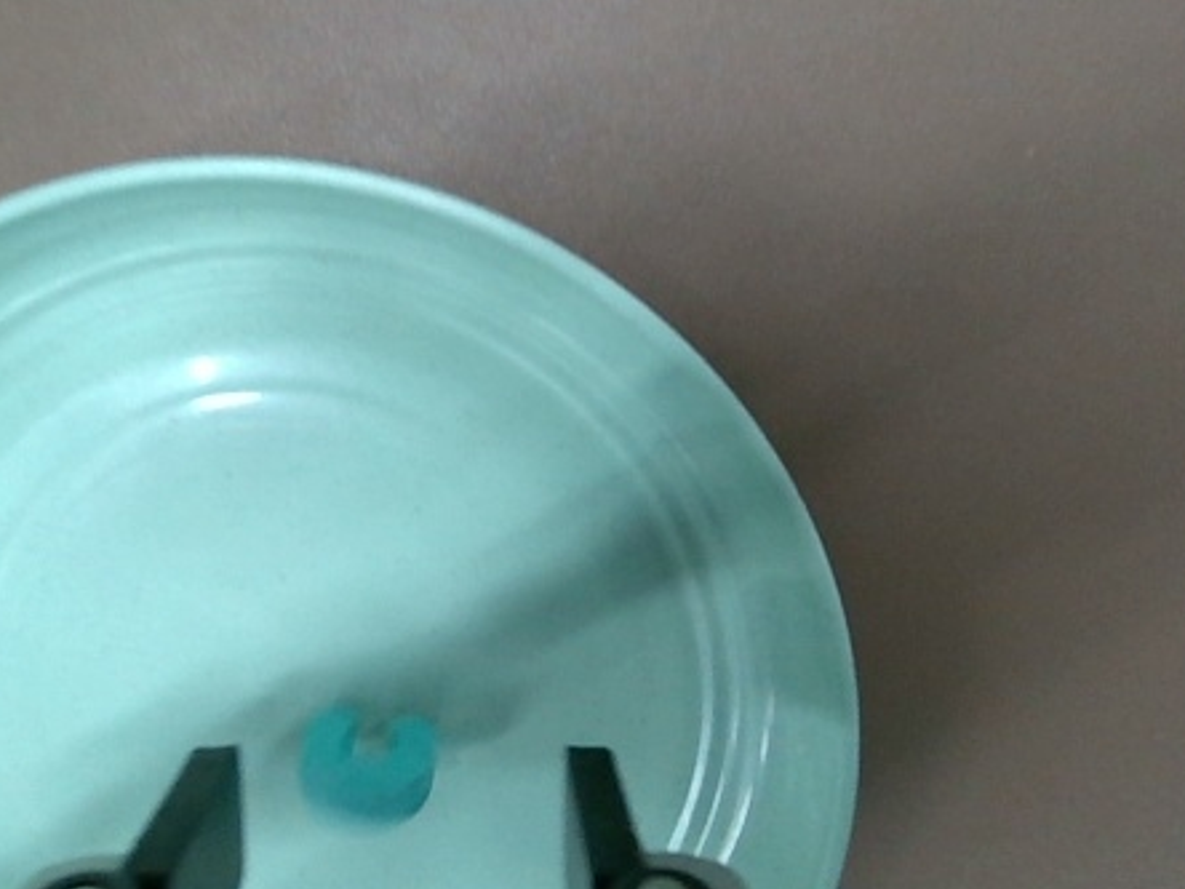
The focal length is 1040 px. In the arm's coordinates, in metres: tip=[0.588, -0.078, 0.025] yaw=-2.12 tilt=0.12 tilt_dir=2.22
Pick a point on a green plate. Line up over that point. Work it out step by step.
Green plate: pixel (209, 449)
Where the gripper would land: (414, 720)
Offset right in the picture ≈ -0.035 m
Offset up in the picture ≈ 0.051 m
Picture right, in the arm's axes = (cos(yaw), sin(yaw)) = (cos(-2.12), sin(-2.12)) = (-0.522, -0.853)
Picture up, in the arm's axes = (-sin(yaw), cos(yaw)) = (0.853, -0.522)
Move = offset right * picture right + offset up * picture up = -0.035 * (-0.522, -0.853) + 0.051 * (0.853, -0.522) = (0.062, 0.003) m
Goal = tip + move = (0.588, -0.078) + (0.062, 0.003) = (0.650, -0.075) m
Length of the move = sqrt(0.062^2 + 0.003^2) = 0.062 m
Lined up already (within 0.02 m)? 0.062 >= 0.02, so no
